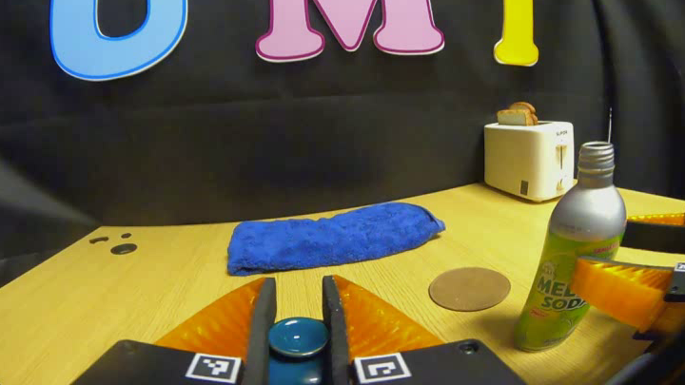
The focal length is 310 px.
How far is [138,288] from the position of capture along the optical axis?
0.34 meters

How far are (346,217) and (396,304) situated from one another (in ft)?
0.81

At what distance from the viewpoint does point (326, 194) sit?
0.61 meters

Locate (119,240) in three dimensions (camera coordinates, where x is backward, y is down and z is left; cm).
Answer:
(-49.8, 13.6, 44.5)

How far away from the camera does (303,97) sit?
50.9 cm

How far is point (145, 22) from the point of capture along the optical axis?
0.35 metres

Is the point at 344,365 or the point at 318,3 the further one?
the point at 318,3

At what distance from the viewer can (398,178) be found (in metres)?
0.64

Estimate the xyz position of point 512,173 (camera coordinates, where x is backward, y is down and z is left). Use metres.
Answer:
(-0.592, -0.030, -0.372)

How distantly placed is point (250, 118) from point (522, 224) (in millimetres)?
528

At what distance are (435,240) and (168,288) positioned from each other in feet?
1.33

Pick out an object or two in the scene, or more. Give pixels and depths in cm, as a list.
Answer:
- folded blue towel [332,235]: 47.8 cm
- teacup lid [298,339]: 10.3 cm
- white toaster [529,160]: 52.7 cm
- round brown coaster [469,288]: 32.9 cm

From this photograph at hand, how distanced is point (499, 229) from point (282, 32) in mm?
532

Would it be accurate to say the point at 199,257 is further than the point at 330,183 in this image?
No

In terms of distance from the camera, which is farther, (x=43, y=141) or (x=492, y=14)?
(x=492, y=14)

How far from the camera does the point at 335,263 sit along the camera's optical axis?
43.2cm

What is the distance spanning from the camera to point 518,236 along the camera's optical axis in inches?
17.09

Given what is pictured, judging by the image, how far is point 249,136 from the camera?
0.52 meters
